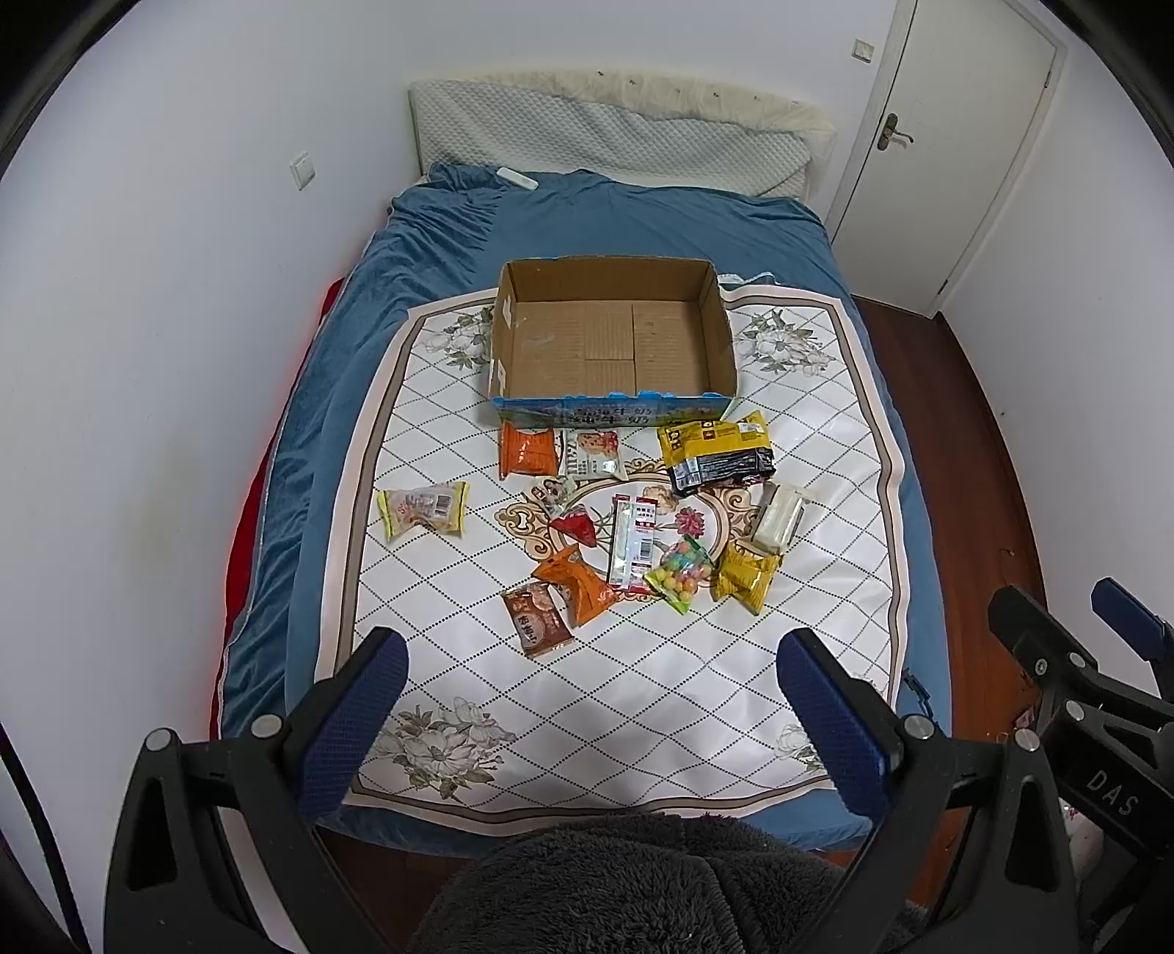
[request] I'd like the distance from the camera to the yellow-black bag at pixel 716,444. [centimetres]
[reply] The yellow-black bag at pixel 716,444 sits about 50.4 cm away.
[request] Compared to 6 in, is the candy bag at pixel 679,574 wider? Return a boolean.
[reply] false
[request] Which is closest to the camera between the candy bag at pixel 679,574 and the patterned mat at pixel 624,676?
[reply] The patterned mat, I think.
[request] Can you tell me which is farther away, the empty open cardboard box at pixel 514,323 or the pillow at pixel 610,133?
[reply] The pillow, I'd say.
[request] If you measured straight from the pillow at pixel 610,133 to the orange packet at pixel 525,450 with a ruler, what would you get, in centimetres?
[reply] Around 139.7 cm, point to point.
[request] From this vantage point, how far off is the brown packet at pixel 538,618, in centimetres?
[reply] 43.0 cm from the camera.
